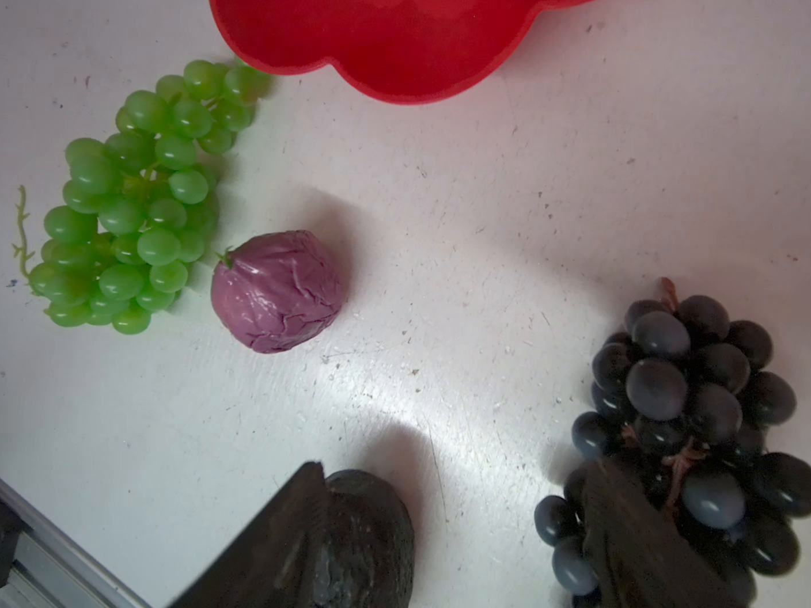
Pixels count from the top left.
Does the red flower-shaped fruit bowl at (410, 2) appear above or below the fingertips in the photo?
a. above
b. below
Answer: a.
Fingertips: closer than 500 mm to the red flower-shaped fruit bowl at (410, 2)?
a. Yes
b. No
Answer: a.
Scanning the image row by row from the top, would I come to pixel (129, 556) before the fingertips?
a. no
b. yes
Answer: a.
